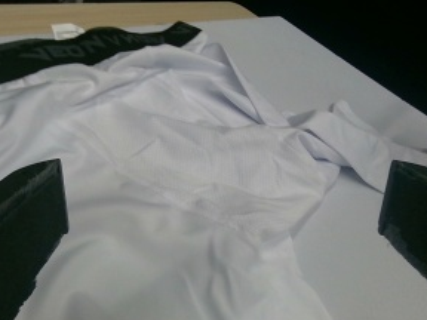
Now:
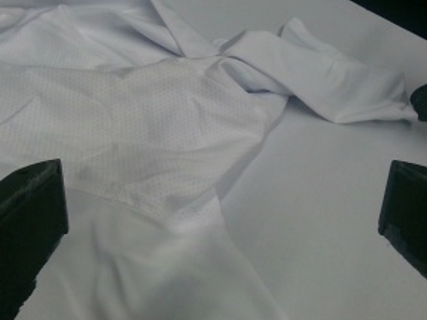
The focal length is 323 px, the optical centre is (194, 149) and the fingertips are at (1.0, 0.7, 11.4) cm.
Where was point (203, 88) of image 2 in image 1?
[282, 151]
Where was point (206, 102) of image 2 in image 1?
[283, 163]
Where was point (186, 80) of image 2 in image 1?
[269, 143]
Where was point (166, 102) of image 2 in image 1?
[253, 158]
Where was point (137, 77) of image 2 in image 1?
[234, 136]
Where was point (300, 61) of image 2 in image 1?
[353, 138]
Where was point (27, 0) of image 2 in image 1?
[149, 63]
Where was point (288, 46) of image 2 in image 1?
[347, 126]
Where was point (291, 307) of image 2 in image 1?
out of view
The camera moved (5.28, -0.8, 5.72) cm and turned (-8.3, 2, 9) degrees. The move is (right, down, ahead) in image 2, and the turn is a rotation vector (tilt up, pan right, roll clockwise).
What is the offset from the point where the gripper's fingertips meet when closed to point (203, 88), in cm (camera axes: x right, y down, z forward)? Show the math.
In image 1: (282, 151)
Lens distortion: small
With the camera's turn undone = (282, 151) rotated by (8.3, -2, -9) degrees = (267, 91)
Parallax in x = 267 - 203 = 64 px
Pixels from centre = 267 - 194 = 73 px
Depth = (focal length * move right - pixels from centre * move ahead) / parallax = (323 * 5.28 - 73 * 5.72) / 64 = (1705.44 - 417.56) / 64 = 1287.88 / 64 = 20.1 cm
Right of the camera = (x - centre x) * depth / focal length = (203 - 194) * 20.1 / 323 = 0.6 cm
Down from the camera = (y - centre y) * depth / focal length = (88 - 149) * 20.1 / 323 = -3.8 cm
Offset = (right, down, depth) - fingertips = (0.6, -3.8, 20.1) - (1.0, 0.7, 11.4) = (-0.4, -4.5, 8.7) cm
If I closed now, would that point be between the fingertips? no
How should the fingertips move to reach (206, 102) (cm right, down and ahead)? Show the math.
In image 1: (283, 163)
Lens distortion: small
With the camera's turn undone = (283, 163) rotated by (8.3, -2, -9) degrees = (269, 103)
Parallax in x = 269 - 206 = 63 px
Pixels from centre = 269 - 194 = 75 px
Depth = (focal length * move right - pixels from centre * move ahead) / parallax = (323 * 5.28 - 75 * 5.72) / 63 = (1705.44 - 429) / 63 = 1276.44 / 63 = 20.3 cm
Right of the camera = (x - centre x) * depth / focal length = (206 - 194) * 20.3 / 323 = 0.8 cm
Down from the camera = (y - centre y) * depth / focal length = (102 - 149) * 20.3 / 323 = -3.0 cm
Offset = (right, down, depth) - fingertips = (0.8, -3.0, 20.3) - (1.0, 0.7, 11.4) = (-0.2, -3.7, 8.9) cm
If I closed now, would that point be between the fingertips? no
